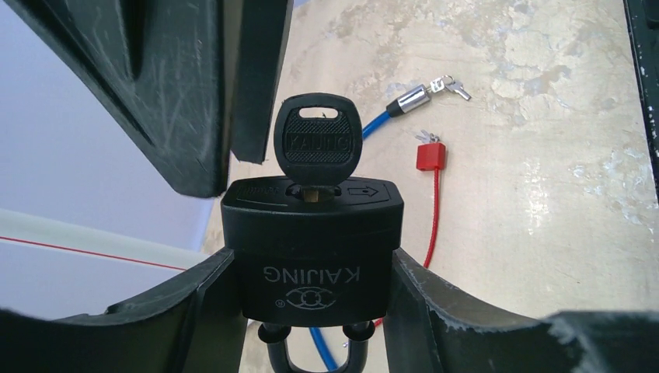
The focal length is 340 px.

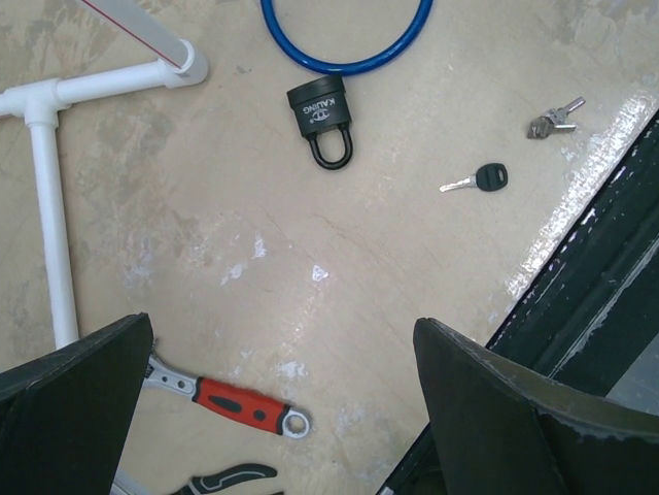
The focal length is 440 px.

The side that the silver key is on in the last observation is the right.
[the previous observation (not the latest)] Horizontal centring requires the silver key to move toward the left.
